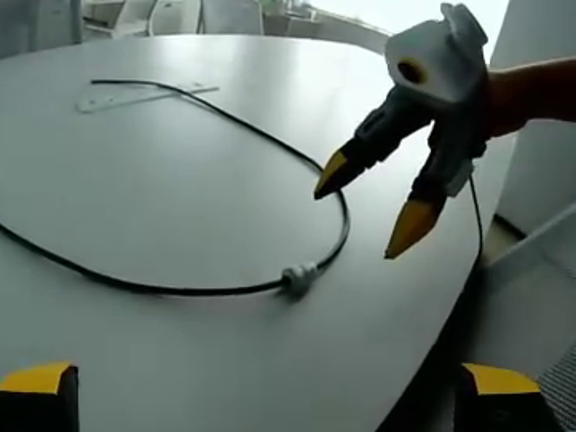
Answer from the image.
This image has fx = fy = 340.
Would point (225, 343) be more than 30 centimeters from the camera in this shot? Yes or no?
no
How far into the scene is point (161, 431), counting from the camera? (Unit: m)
approx. 0.169 meters
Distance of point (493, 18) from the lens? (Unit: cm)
approx. 182.3 centimeters
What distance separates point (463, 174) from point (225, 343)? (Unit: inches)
approx. 9.2 inches
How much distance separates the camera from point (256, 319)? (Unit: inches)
approx. 10.2 inches
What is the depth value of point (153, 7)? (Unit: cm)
approx. 238.0 centimeters
